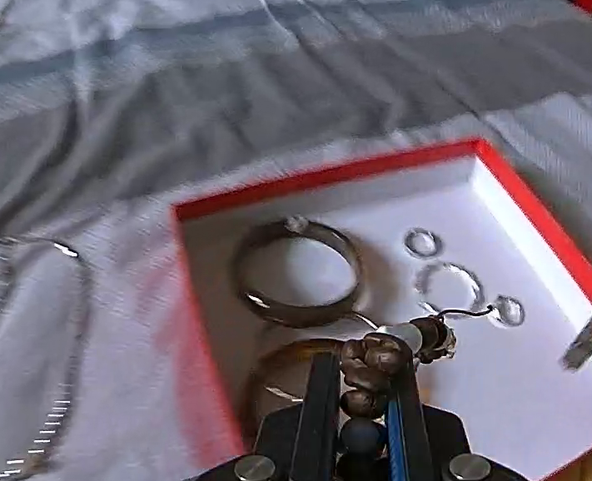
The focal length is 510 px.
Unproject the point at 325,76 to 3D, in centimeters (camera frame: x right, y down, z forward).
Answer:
(2.4, -14.4, 43.3)

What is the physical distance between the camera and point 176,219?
274mm

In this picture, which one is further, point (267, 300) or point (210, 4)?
point (210, 4)

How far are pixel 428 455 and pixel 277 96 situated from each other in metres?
0.361

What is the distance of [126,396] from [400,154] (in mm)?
211

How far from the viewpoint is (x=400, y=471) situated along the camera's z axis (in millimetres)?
81

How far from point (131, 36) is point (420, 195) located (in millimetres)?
351

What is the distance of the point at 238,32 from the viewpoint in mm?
492

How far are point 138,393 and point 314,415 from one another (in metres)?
0.169

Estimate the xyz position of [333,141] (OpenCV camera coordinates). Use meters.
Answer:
(0.027, -0.072, 0.367)

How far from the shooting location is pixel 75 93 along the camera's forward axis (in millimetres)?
412

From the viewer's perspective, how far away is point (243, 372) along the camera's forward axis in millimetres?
245

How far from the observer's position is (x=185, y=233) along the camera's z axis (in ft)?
0.938

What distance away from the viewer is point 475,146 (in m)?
0.324

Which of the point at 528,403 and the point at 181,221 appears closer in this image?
the point at 528,403

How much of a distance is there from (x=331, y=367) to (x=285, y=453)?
0.028 m

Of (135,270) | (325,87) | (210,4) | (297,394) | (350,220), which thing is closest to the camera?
(297,394)

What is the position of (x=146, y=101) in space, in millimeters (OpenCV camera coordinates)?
(-126, -114, 402)

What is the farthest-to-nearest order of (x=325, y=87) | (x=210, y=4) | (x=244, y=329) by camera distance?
(x=210, y=4)
(x=325, y=87)
(x=244, y=329)

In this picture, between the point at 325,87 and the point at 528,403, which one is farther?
the point at 325,87

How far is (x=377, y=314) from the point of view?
277 mm

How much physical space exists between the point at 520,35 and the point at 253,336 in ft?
1.610

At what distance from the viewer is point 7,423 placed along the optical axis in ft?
0.715
